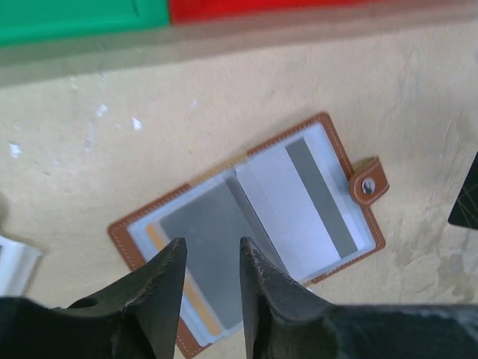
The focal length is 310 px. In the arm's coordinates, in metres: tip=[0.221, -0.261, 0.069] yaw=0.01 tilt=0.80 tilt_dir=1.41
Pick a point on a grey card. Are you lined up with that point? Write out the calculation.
Grey card: at (205, 217)
Spot straight below the gripper: (202, 227)
Offset right in the image ≈ 0.002 m
Offset up in the image ≈ 0.007 m
Image right, in the arm's axes = (cos(yaw), sin(yaw)) = (cos(0.01), sin(0.01)) = (1.000, 0.010)
Image up, in the arm's axes = (-sin(yaw), cos(yaw)) = (-0.010, 1.000)
Move = offset right × image right + offset up × image up = 0.002 × (1.000, 0.010) + 0.007 × (-0.010, 1.000) = (0.002, 0.007) m
Target = tip + move = (0.221, -0.261) + (0.002, 0.007) = (0.223, -0.254) m
Distance to move = √(0.002² + 0.007²) = 0.007 m
Lined up (within 0.02 m)? 0.007 < 0.02, so yes
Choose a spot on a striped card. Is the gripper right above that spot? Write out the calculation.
Striped card: at (280, 198)
Spot straight below the gripper: (202, 227)
Offset right in the image ≈ 0.052 m
Offset up in the image ≈ 0.018 m
Image right, in the arm's axes = (cos(yaw), sin(yaw)) = (cos(0.01), sin(0.01)) = (1.000, 0.010)
Image up, in the arm's axes = (-sin(yaw), cos(yaw)) = (-0.010, 1.000)
Move = offset right × image right + offset up × image up = 0.052 × (1.000, 0.010) + 0.018 × (-0.010, 1.000) = (0.052, 0.019) m
Target = tip + move = (0.221, -0.261) + (0.052, 0.019) = (0.273, -0.242) m
Distance to move = √(0.052² + 0.019²) = 0.055 m
Lined up (within 0.02 m)? 0.055 ≥ 0.02, so no
